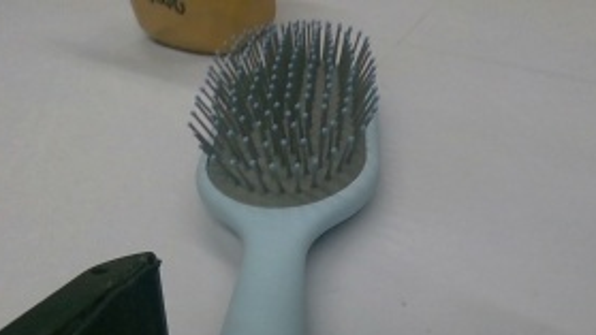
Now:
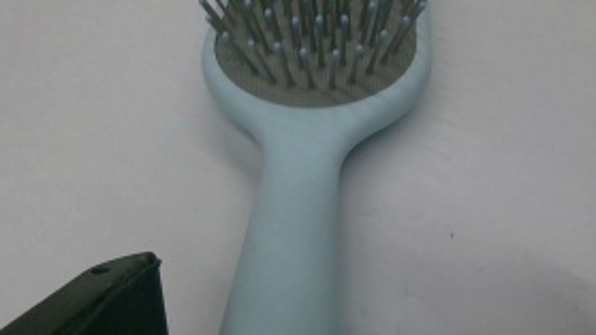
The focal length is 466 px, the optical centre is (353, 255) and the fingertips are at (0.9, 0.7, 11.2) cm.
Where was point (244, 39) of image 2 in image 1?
[228, 159]
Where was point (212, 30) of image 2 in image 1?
[204, 154]
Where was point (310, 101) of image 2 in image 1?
[281, 202]
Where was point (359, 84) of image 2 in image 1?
[320, 188]
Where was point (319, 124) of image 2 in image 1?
[288, 220]
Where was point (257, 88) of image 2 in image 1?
[239, 195]
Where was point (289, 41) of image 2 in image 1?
[264, 159]
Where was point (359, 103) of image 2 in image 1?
[321, 202]
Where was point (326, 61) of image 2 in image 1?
[292, 172]
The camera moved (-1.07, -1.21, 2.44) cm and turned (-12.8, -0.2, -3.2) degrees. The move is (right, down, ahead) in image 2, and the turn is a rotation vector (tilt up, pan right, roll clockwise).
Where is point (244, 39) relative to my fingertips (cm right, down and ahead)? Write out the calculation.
Same point in image 1: (228, 159)
Lens distortion: small
Without the rotation = (228, 159) rotated by (12.8, 0.2, 3.2) degrees = (229, 36)
Parallax in x = 229 − 244 = -15 px
Pixels from centre = 229 − 353 = -124 px
Depth = (focal length × move right − pixels from centre × move ahead) / parallax = (466 × (-1.07) − (-124) × 2.44) / (-15) = (-498.62 − (-302.56)) / (-15) = -196.06 / (-15) = 13.1 cm
Right of the camera = (x − centre x) × depth / focal length = (244 − 353) × 13.1 / 466 = -3.1 cm
Down from the camera = (y − centre y) × depth / focal length = (39 − 255) × 13.1 / 466 = -6.1 cm
From the fingertips = (right, down, depth) − fingertips = (-3.1, -6.1, 13.1) − (0.9, 0.7, 11.2) = (-4.0, -6.8, 1.9) cm
Would closing now pinch that exact spot? no
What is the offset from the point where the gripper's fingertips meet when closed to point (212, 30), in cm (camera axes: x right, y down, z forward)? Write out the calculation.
Same point in image 1: (204, 154)
Lens distortion: small
Without the rotation = (204, 154) rotated by (12.8, 0.2, 3.2) degrees = (203, 29)
Parallax in x = 203 − 212 = -9 px, too small to triangulate
Estimated depth ≈ 14.2 cm
Right of the camera = (x − centre x) × depth / focal length = (212 − 353) × 14.2 / 466 = -4.3 cm
Down from the camera = (y − centre y) × depth / focal length = (30 − 255) × 14.2 / 466 = -6.9 cm
From the fingertips = (right, down, depth) − fingertips = (-4.3, -6.9, 14.2) − (0.9, 0.7, 11.2) = (-5.2, -7.6, 3.0) cm
Would closing now pinch that exact spot? no
